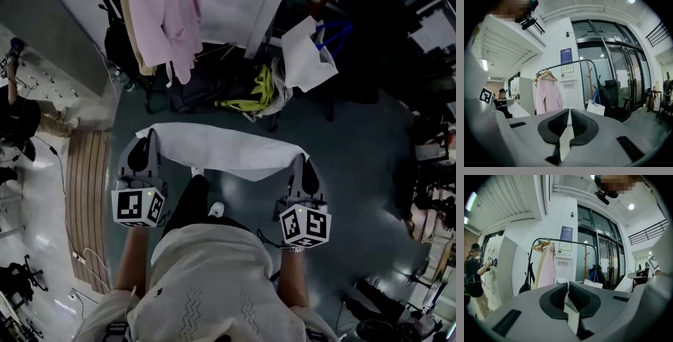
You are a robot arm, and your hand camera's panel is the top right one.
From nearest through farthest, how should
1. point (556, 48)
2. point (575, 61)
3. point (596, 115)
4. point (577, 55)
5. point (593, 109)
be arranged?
point (596, 115)
point (593, 109)
point (575, 61)
point (577, 55)
point (556, 48)

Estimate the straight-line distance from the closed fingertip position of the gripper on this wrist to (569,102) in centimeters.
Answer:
109.8

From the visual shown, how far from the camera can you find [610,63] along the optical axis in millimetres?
1161

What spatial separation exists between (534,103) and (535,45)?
1777mm

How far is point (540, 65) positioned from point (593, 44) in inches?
73.98

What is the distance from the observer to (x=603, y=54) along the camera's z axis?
1320 millimetres

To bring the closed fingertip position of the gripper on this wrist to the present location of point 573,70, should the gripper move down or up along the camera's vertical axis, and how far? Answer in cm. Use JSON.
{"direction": "up", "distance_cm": 35.6}

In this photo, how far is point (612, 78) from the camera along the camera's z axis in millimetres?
1206

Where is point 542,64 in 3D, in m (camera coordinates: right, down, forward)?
(-0.827, -0.590, 1.310)

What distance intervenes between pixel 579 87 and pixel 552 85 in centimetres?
57.5

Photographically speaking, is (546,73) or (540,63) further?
(540,63)

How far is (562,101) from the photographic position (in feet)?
3.23

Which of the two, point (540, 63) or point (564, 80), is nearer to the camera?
point (564, 80)

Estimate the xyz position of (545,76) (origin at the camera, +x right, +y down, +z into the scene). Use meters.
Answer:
(-0.358, -0.116, 0.678)

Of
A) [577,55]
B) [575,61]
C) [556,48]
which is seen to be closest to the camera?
[575,61]

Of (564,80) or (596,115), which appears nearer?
(596,115)

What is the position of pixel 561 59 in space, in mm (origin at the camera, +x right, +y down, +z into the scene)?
(-210, -618, 1156)

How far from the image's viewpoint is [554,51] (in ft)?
4.01

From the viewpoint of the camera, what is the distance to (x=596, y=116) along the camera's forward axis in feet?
0.22

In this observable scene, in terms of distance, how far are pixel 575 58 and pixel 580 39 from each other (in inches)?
36.61

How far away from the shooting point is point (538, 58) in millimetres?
1367

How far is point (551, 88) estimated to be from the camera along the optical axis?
0.78 meters

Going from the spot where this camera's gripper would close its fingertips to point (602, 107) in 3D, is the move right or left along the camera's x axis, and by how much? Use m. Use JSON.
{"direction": "right", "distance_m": 0.368}

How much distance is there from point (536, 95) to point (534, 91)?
3.589ft

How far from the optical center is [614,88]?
103.6 centimetres

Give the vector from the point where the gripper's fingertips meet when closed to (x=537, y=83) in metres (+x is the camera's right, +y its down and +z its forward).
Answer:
(-0.410, -0.067, 0.460)

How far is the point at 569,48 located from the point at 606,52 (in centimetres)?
119.9
